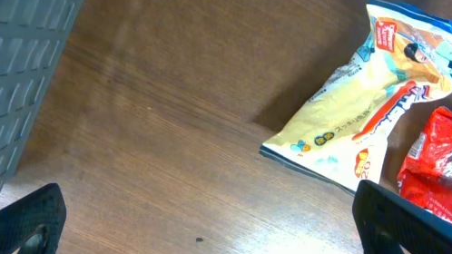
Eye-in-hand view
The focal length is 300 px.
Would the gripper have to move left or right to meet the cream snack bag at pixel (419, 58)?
right
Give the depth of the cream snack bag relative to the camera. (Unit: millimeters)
236 mm
